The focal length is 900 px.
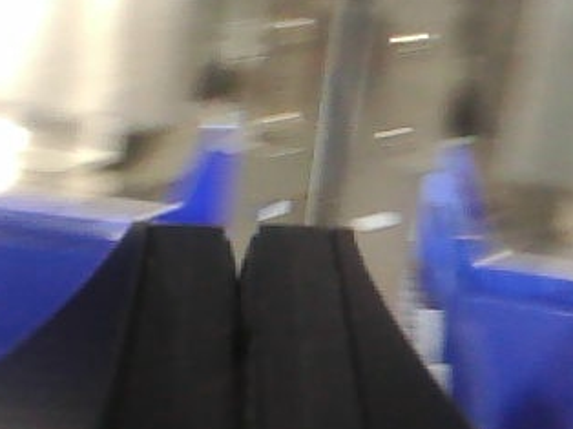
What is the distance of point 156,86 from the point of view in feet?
1.08

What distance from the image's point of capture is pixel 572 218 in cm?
35.5

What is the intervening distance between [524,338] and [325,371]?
914 mm

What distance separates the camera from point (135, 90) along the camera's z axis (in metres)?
0.32

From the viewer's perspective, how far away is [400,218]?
1.666 feet

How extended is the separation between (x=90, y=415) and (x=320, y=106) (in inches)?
15.74

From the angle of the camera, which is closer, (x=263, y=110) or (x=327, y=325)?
(x=327, y=325)

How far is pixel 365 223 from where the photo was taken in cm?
51.0

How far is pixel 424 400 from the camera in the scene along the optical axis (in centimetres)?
8.8

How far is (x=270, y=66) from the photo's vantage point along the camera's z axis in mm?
441

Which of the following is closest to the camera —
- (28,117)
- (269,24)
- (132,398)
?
(132,398)

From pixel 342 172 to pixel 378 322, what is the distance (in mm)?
392

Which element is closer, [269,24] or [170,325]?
[170,325]

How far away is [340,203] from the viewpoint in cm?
50.0

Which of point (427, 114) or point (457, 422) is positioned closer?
point (457, 422)

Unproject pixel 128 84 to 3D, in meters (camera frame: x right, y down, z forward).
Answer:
(-0.056, -0.046, 0.314)

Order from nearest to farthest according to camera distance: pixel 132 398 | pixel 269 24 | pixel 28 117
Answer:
1. pixel 132 398
2. pixel 28 117
3. pixel 269 24

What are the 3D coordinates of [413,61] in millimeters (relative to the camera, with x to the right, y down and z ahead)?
(63, -75, 444)

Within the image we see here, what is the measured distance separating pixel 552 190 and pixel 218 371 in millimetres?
276

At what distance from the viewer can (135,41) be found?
309 mm

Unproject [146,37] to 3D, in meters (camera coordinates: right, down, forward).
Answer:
(-0.049, -0.063, 0.313)

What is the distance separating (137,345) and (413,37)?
1.213 ft
